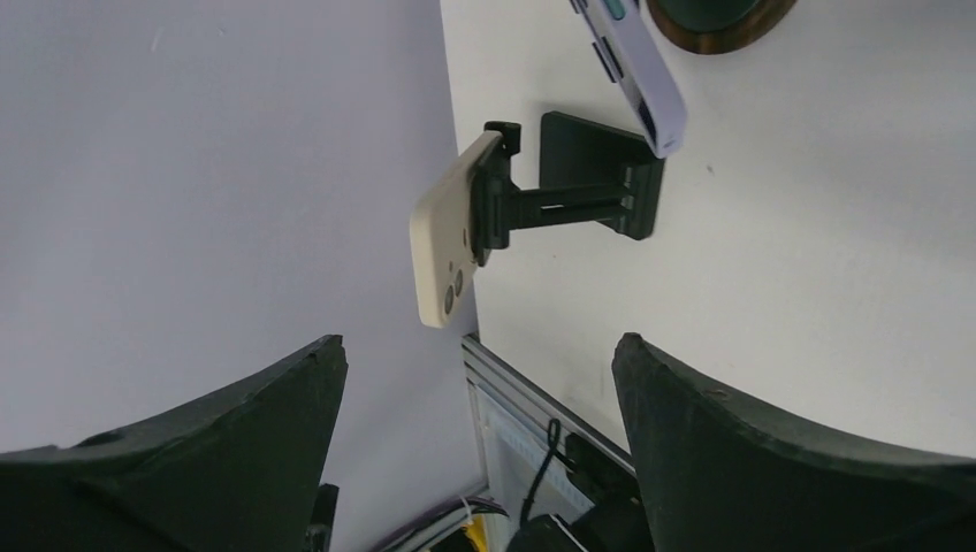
Seen from the wrist camera, the phone stand at pixel (601, 171) is offset from the fingertips by 0.080m right.
Only counting the approach direction, the phone stand at pixel (601, 171) is forward of the fingertip plane by 0.196m.
